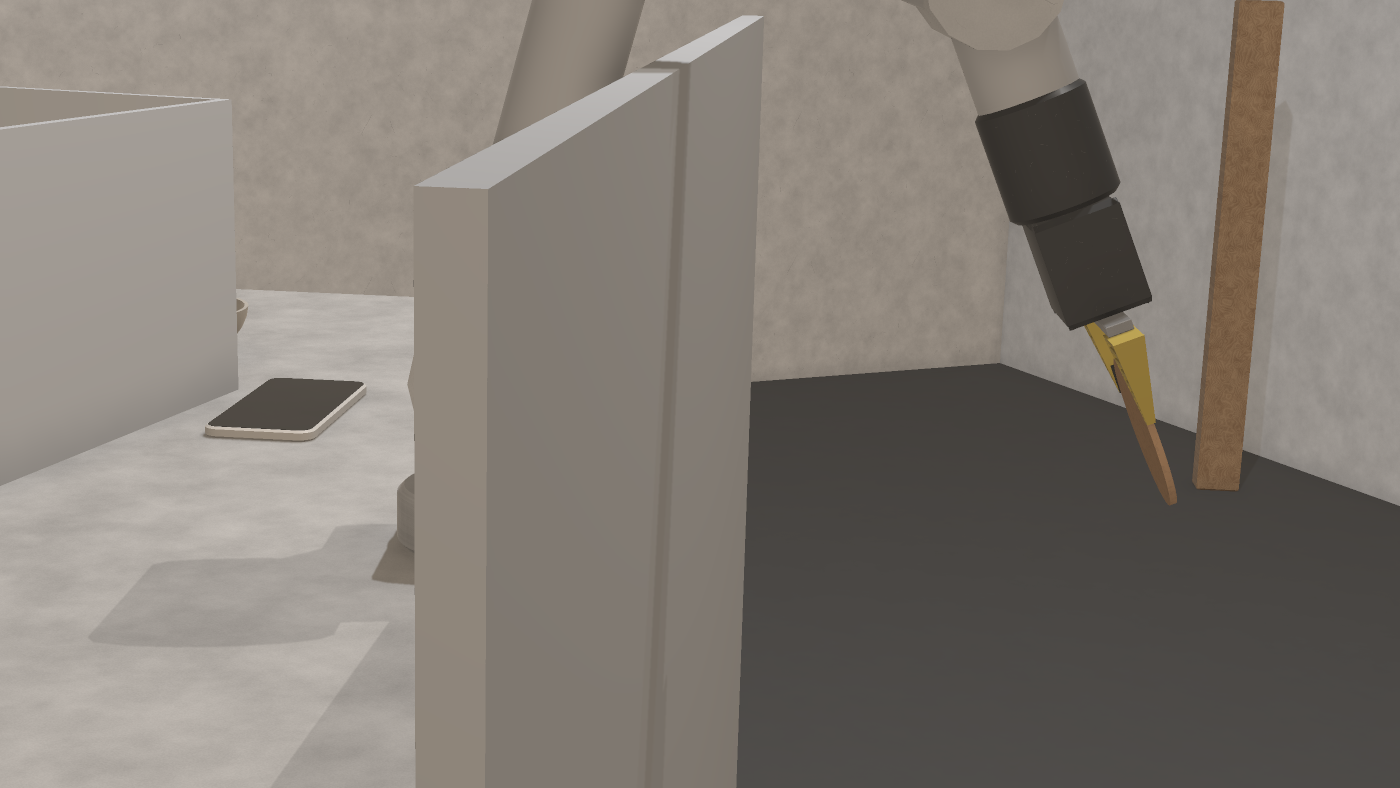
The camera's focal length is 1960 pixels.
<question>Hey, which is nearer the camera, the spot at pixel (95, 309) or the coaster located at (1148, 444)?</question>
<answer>The coaster located at (1148, 444).</answer>
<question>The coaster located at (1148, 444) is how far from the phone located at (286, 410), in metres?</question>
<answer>0.62 m.</answer>
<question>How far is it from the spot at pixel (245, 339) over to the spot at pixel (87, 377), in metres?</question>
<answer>0.38 m.</answer>
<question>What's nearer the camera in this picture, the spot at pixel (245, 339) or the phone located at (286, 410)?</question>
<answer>The phone located at (286, 410).</answer>
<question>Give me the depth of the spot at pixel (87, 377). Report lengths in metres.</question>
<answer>1.30 m.</answer>
